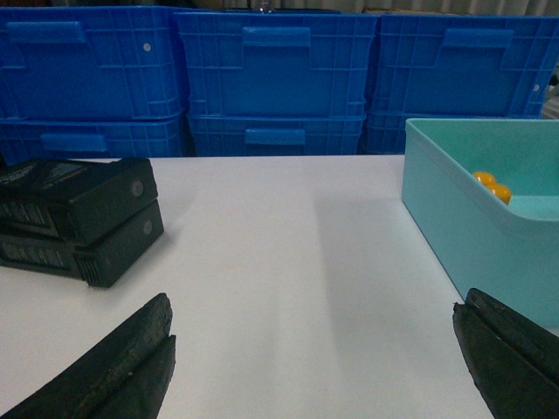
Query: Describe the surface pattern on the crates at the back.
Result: They have a grid of raised ribs across their sides.
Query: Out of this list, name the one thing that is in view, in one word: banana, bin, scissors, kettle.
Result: Bin
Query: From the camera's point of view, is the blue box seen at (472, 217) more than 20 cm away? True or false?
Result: True
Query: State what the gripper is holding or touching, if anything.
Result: The gripper isn't holding anything; its jaws are open above the white table.
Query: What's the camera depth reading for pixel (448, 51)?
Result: About 56.8 cm
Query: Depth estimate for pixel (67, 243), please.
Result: About 27.9 cm
